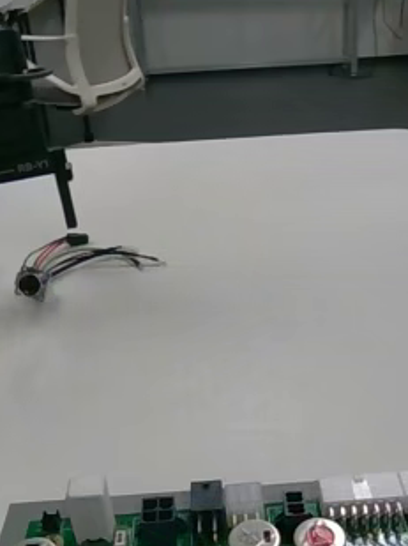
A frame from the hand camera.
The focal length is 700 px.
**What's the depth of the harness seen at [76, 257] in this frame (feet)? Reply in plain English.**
The camera is separated from the harness seen at [76, 257] by 2.7 feet.

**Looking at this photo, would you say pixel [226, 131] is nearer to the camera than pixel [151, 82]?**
Yes

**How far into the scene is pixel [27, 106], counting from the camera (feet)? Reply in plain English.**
Pixel [27, 106] lies at roughly 2.3 feet from the camera.

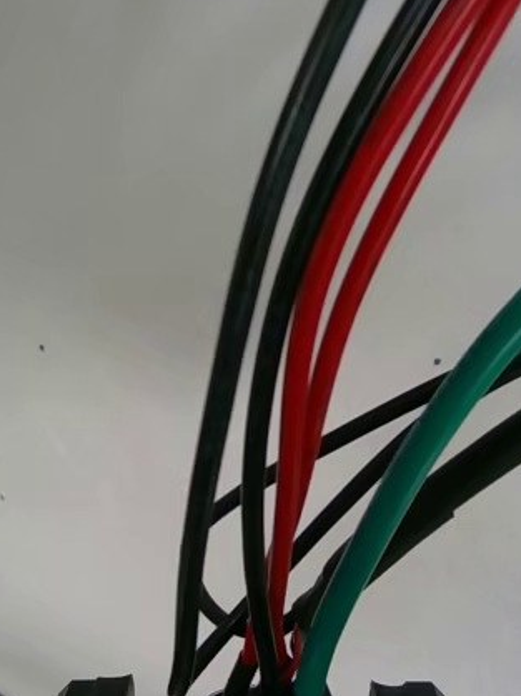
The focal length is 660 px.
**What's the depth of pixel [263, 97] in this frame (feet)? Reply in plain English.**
The camera is separated from pixel [263, 97] by 0.4 feet.

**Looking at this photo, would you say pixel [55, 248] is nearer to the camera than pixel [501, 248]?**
No

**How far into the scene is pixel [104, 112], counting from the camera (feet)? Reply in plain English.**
Pixel [104, 112] lies at roughly 0.4 feet from the camera.

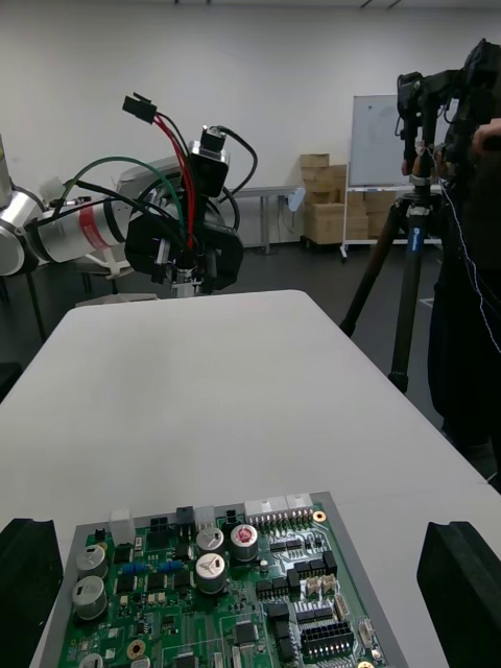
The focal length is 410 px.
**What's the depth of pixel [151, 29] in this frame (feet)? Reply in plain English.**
The camera is separated from pixel [151, 29] by 13.1 feet.

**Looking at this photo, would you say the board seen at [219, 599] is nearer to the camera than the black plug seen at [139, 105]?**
Yes

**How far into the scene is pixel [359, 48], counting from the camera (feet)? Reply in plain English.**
Pixel [359, 48] lies at roughly 14.1 feet from the camera.

